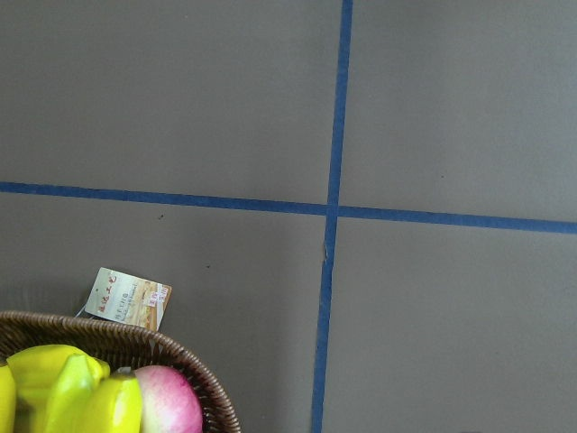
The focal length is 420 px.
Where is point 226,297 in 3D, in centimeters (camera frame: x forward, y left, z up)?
(38.2, 5.8, -7.5)

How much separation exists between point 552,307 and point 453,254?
3.68 inches

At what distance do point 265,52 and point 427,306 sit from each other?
278mm

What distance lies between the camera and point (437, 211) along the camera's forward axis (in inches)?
14.72

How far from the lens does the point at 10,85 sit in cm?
41.5

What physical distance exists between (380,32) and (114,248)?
1.058 feet

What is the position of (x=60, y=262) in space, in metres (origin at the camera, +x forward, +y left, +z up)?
(0.396, 0.217, -0.045)

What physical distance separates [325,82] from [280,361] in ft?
0.850

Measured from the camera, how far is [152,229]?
0.392 meters

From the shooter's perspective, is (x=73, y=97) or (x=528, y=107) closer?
(x=528, y=107)

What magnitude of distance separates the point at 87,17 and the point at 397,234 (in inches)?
14.56

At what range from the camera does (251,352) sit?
14.80 inches

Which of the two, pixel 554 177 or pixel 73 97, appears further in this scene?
pixel 73 97

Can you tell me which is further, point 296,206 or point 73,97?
point 73,97

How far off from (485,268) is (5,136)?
0.472 metres

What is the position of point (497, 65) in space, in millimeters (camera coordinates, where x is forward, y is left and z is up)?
(380, -190, 137)

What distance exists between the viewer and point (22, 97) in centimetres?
41.3

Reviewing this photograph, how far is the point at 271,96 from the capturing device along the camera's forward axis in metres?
0.394

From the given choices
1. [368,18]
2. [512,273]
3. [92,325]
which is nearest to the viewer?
[92,325]

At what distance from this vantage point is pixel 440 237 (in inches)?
14.64

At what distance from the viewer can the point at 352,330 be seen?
371 mm

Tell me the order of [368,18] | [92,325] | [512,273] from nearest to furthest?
1. [92,325]
2. [512,273]
3. [368,18]

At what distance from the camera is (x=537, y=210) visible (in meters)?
0.368
